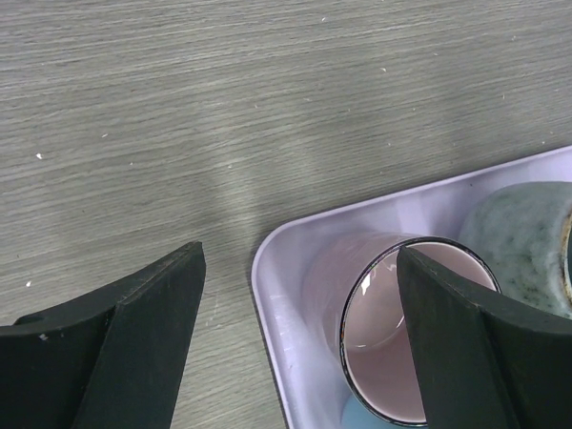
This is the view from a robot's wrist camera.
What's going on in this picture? Two dark gripper fingers hover over a grey wood-grain surface, one of them reaching over a pinkish, dark-rimmed cup that lies in a pale lilac bin beside a grey-green one.
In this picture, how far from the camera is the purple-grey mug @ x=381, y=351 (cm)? 24.5
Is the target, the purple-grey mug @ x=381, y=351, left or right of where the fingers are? right
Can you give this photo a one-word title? Cups
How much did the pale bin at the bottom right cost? Can't tell from the photo.
